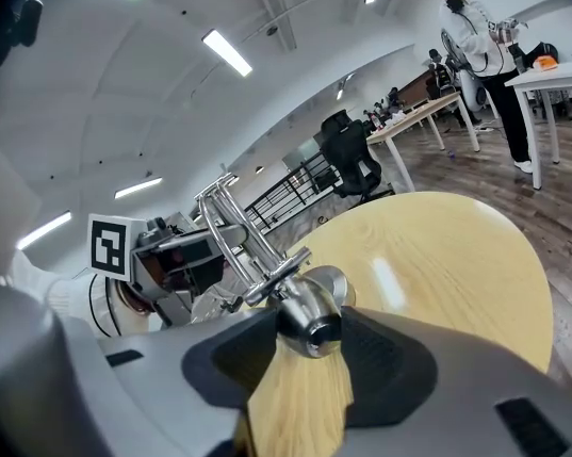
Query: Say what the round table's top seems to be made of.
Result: It seems to be made of light wood or a wood-look laminate.
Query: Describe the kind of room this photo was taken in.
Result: A large indoor workspace
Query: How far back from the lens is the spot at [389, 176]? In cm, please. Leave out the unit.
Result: 227
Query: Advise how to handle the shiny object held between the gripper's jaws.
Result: Keep a firm, steady grip on it, since its smooth, rounded surface could slip.
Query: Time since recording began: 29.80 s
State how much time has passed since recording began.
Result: 29.80 s
